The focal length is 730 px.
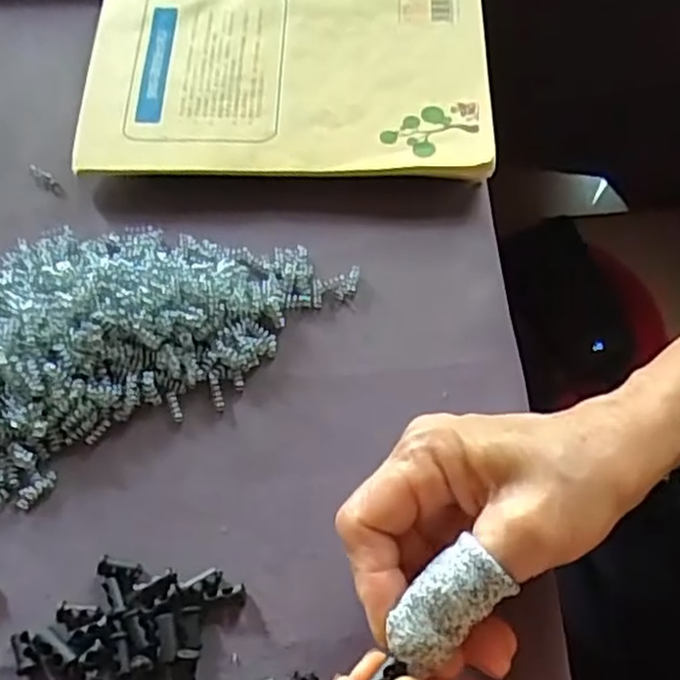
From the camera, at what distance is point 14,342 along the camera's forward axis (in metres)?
0.315

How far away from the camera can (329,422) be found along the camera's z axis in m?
0.314

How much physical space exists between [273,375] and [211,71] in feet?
0.582

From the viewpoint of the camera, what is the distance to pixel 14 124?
407 millimetres

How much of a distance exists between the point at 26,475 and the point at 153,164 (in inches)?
6.39

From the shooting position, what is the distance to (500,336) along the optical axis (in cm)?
33.4

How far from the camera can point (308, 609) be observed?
27.7cm

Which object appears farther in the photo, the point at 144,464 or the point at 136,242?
the point at 136,242

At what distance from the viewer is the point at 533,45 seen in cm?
49.7

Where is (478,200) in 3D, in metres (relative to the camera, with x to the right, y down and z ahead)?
(0.070, -0.067, 0.376)

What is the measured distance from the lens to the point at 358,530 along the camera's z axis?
0.233 m

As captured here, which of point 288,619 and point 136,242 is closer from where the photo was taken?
point 288,619

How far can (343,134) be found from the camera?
1.243 ft

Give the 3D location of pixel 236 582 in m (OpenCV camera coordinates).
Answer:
(-0.041, 0.098, 0.282)

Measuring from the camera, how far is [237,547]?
289mm

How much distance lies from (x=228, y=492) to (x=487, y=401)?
0.119 meters

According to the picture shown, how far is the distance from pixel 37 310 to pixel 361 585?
0.191 meters

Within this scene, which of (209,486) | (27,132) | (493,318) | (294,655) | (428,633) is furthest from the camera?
(27,132)

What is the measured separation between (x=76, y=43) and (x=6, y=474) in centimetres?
26.2

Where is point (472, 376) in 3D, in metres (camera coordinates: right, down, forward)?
(0.059, 0.018, 0.324)

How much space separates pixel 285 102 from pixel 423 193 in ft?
0.278

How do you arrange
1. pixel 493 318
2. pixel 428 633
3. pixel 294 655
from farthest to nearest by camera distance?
pixel 493 318 > pixel 294 655 > pixel 428 633

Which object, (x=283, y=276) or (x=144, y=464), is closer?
(x=144, y=464)
